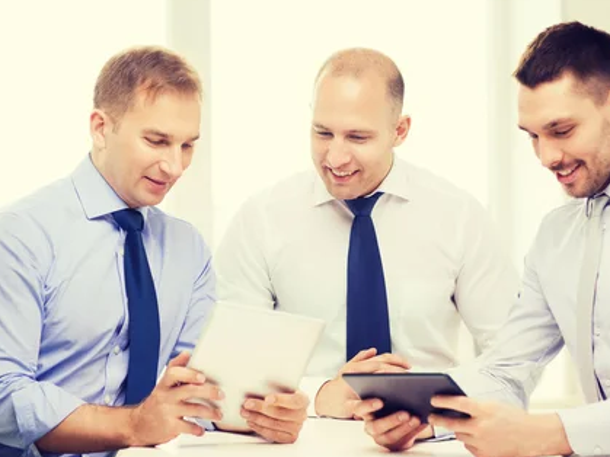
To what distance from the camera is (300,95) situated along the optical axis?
4938mm

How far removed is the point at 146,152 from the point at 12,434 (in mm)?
723

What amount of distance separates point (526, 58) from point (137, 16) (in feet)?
8.55

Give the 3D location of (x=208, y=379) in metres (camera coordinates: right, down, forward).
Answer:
(-0.19, 0.30, 2.26)

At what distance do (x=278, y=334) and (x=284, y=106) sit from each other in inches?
114

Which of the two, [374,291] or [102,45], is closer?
[374,291]

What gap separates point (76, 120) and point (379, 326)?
208 centimetres

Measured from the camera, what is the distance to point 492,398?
8.80ft

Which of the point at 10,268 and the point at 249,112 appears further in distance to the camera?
the point at 249,112

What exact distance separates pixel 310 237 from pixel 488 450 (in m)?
1.41

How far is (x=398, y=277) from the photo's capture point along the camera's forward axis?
3.39m

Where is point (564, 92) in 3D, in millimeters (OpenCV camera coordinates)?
(592, -311, 2562)

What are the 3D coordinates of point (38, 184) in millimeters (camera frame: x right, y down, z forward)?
(-1115, -186, 4767)

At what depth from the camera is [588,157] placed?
101 inches

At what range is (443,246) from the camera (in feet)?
11.2

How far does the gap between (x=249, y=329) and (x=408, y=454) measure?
416 mm

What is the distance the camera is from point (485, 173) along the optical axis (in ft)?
16.5

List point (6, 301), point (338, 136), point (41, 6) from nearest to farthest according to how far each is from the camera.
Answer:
point (6, 301)
point (338, 136)
point (41, 6)

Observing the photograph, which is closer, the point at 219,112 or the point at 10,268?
the point at 10,268

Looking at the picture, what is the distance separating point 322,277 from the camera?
3378mm

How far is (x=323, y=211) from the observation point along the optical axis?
343cm

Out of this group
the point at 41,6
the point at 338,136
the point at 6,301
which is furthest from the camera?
the point at 41,6

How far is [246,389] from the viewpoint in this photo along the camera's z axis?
231 centimetres
